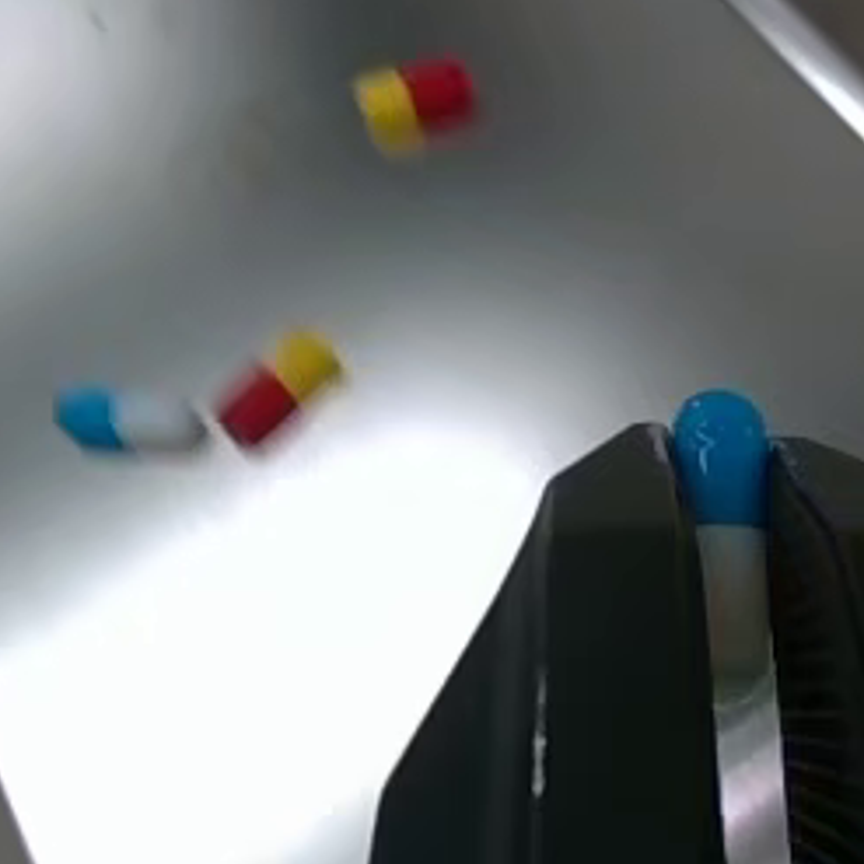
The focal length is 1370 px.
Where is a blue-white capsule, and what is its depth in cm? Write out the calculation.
Position in the image: (110, 421)
Edge pixels: (57, 421), (204, 421)
Size in the image = 204 - 57 = 147 px
True size ≈ 2.3 cm
Depth = focal length · true size / size in the image = 1370 · 2.3 / 147 = 21.4 cm
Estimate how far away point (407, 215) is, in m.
0.223
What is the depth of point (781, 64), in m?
0.230
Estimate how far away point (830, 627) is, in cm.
7.6
